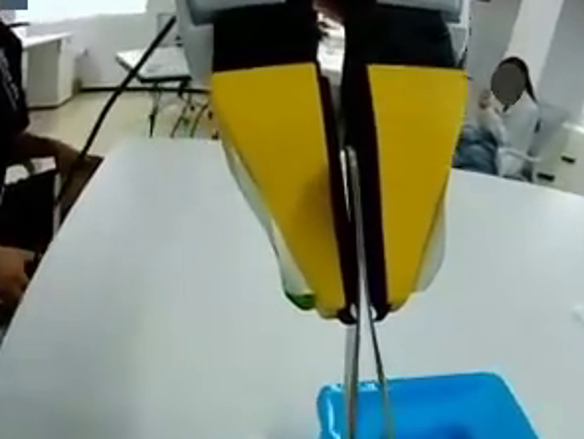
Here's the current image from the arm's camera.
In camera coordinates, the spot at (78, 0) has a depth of 345.5 centimetres.
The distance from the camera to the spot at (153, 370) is 26.6 centimetres.
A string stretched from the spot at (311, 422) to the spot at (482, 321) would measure 21.1 centimetres.
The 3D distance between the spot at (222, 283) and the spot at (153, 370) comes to 11.5 centimetres.
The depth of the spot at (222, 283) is 36.5 centimetres.
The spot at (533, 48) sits 345.9 centimetres from the camera.
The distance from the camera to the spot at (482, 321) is 36.2 centimetres.
